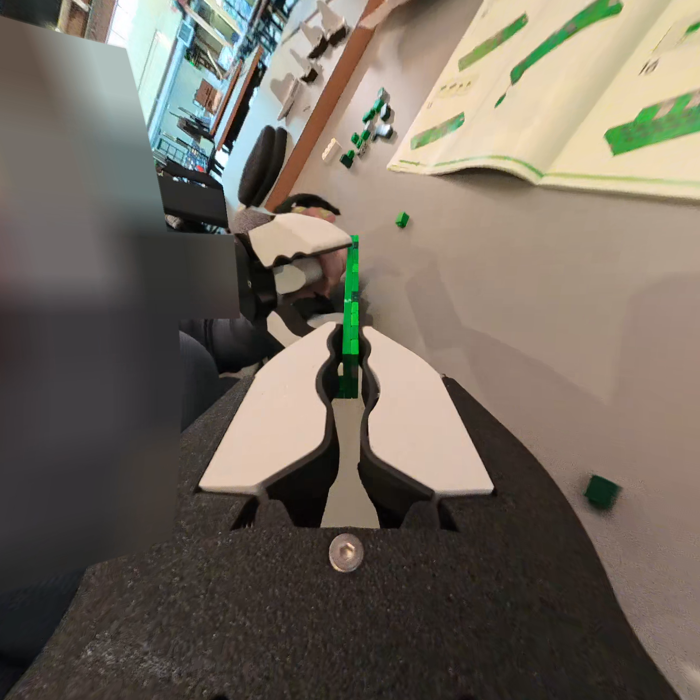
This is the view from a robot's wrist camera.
Input: distance from camera to the surface at [672, 304]? No need to be exact. Tell me briefly.
Output: Approximately 12cm.
Input: What's the depth of the surface at [356, 301] in this frame? No need to be exact. Tell me briefly.
Output: Approximately 14cm.
Input: Are the camera and the surface at [437, 368] separated by more than 30cm? (Y/N)
Output: N.
Input: From where this photo was taken, how far away is the surface at [356, 693]? No need to be exact. Tell me briefly.
Output: 4cm.
Input: Along the viewing direction, how far away is the surface at [300, 407]? No need to be exact. Tell me briefly.
Output: Roughly 8cm.
